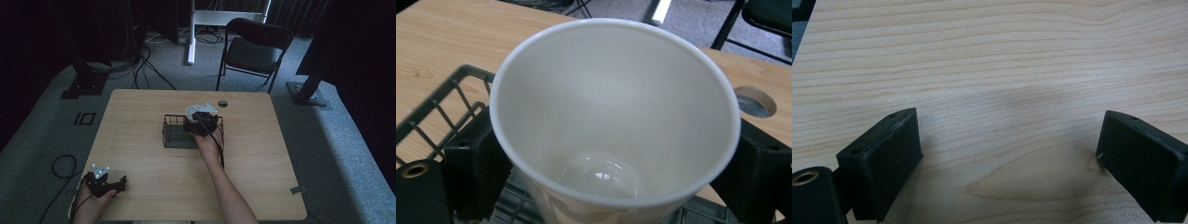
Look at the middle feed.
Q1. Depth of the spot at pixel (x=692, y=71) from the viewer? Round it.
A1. Approximately 9 centimeters.

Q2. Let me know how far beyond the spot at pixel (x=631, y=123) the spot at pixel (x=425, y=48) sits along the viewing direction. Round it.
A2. Approximately 21 centimeters.

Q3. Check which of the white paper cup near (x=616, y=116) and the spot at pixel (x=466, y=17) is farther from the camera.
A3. The spot at pixel (x=466, y=17).

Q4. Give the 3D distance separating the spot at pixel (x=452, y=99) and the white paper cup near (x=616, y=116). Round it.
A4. Approximately 24 centimeters.

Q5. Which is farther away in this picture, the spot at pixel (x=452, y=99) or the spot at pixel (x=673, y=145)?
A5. The spot at pixel (x=452, y=99).

